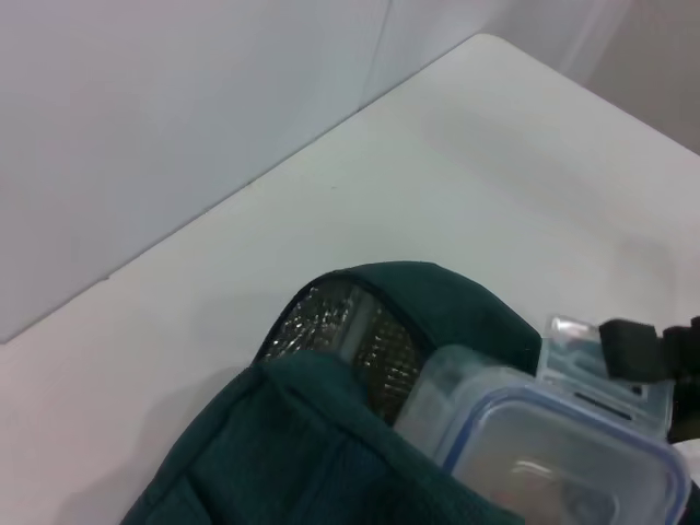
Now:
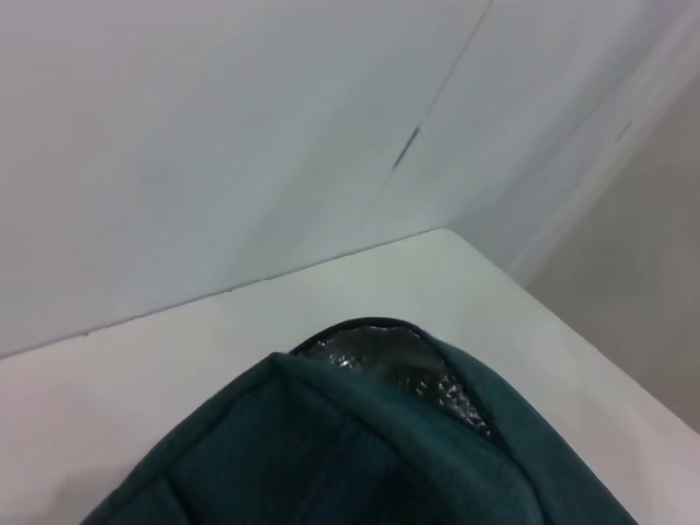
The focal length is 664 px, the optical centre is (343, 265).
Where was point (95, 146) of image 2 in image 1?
[15, 132]
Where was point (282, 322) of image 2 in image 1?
[302, 208]
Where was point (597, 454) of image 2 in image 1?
[664, 264]
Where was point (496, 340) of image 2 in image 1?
[545, 161]
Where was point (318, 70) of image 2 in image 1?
out of view
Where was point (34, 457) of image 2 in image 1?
[80, 414]
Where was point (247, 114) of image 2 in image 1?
[176, 31]
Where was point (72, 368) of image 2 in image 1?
[99, 316]
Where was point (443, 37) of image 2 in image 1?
out of view
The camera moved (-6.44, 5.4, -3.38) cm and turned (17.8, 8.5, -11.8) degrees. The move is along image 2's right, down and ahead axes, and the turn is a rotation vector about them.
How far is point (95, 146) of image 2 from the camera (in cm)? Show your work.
In image 1: (15, 132)
Lens distortion: small
Corrected for the turn = (15, 132) rotated by (-17.8, -8.5, 11.8) degrees = (-90, 258)
Disparity in x = -90 − 95 = -185 px
Pixels from centre = -90 − 343 = -433 px
Depth = (focal length × move right − pixels from centre × move ahead) / disparity = (664 × (-6.44) − (-433) × (-3.38)) / (-185) = (-4276.16 − 1463.54) / (-185) = -5739.7 / (-185) = 31.0 cm
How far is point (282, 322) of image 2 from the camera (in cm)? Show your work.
In image 1: (302, 208)
Lens distortion: small
Corrected for the turn = (302, 208) rotated by (-17.8, -8.5, 11.8) degrees = (191, 399)
Disparity in x = 191 − 282 = -91 px
Pixels from centre = 191 − 343 = -152 px
Depth = (focal length × move right − pixels from centre × move ahead) / disparity = (664 × (-6.44) − (-152) × (-3.38)) / (-91) = (-4276.16 − 513.76) / (-91) = -4789.92 / (-91) = 52.6 cm
